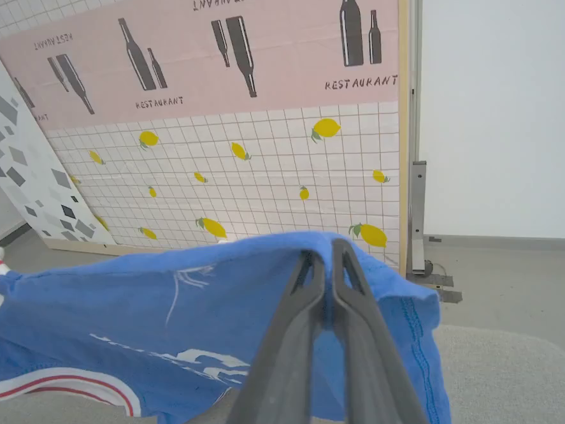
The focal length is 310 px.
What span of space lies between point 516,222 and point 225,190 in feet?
3.192

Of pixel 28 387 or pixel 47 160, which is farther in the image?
pixel 47 160

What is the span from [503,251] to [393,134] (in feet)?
2.164

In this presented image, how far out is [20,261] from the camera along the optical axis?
177.3 cm

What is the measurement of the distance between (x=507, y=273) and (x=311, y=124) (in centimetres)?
80.5

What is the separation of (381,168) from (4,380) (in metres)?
0.794

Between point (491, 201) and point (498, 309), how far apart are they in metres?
0.341

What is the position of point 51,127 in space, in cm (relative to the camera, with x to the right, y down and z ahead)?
(-81.5, -29.9, 119.2)

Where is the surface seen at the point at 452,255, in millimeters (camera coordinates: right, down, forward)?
(614, 159, 1074)

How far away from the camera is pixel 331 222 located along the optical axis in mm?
990

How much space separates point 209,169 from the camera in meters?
1.048

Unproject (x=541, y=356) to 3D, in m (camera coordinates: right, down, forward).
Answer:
(0.391, 0.218, 0.425)

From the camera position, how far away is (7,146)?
1.354 metres

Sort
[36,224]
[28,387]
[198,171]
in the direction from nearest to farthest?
[28,387] → [198,171] → [36,224]

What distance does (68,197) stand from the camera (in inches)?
55.70

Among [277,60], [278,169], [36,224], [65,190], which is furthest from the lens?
[36,224]

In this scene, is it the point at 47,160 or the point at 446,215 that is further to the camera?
the point at 47,160

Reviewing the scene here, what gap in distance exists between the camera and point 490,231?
101.0 centimetres

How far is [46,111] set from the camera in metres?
1.150

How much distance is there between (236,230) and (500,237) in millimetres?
933

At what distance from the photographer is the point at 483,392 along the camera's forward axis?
1.295 feet

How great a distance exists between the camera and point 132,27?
859 mm

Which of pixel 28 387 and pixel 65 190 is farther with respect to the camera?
pixel 65 190
